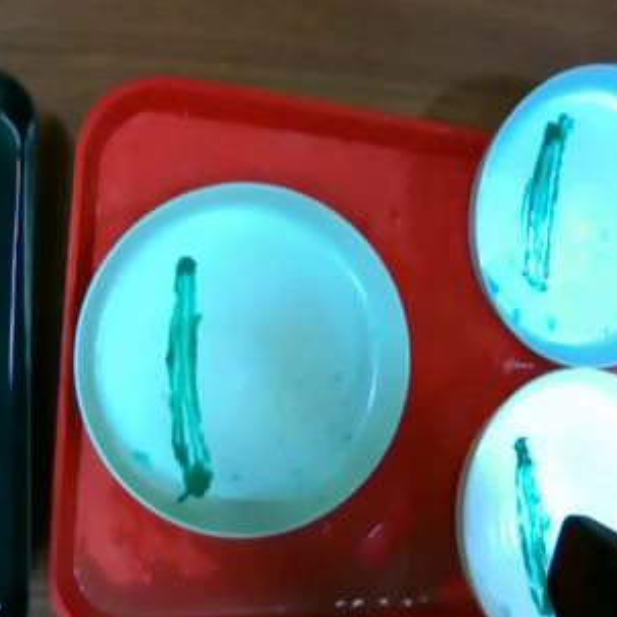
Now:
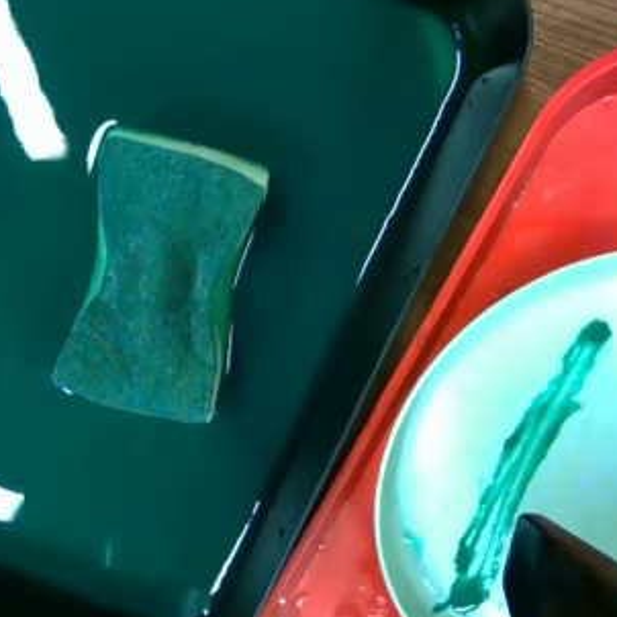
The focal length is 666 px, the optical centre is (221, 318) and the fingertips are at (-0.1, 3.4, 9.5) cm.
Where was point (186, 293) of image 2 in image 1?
out of view
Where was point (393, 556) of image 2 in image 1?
[131, 476]
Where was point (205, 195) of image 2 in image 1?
out of view
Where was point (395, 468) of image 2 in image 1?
[100, 410]
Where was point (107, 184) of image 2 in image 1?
out of view
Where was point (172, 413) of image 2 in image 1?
out of view
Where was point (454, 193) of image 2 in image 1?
[37, 208]
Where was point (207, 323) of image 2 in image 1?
out of view
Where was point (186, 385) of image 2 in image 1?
out of view
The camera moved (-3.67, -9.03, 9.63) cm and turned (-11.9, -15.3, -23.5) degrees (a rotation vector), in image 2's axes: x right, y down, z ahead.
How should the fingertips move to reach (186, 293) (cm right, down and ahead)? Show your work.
Same point in image 1: out of view, so can't triangulate
Estimated depth: about 21.8 cm
Right of the camera = (x - centre x) * depth / focal length = (186 - 221) * 21.8 / 666 = -1.1 cm
Down from the camera = (y - centre y) * depth / focal length = (293 - 318) * 21.8 / 666 = -0.8 cm
From the fingertips = (right, down, depth) - fingertips = (-1.1, -0.8, 21.8) - (-0.1, 3.4, 9.5) = (-1.0, -4.2, 12.3) cm
Would closing now pinch that exact spot? no
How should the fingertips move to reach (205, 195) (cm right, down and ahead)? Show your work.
Same point in image 1: out of view, so can't triangulate
Estimated depth: about 20.6 cm
Right of the camera = (x - centre x) * depth / focal length = (205 - 221) * 20.6 / 666 = -0.5 cm
Down from the camera = (y - centre y) * depth / focal length = (195 - 318) * 20.6 / 666 = -3.8 cm
From the fingertips = (right, down, depth) - fingertips = (-0.5, -3.8, 20.6) - (-0.1, 3.4, 9.5) = (-0.4, -7.2, 11.1) cm
Would closing now pinch that exact spot? no
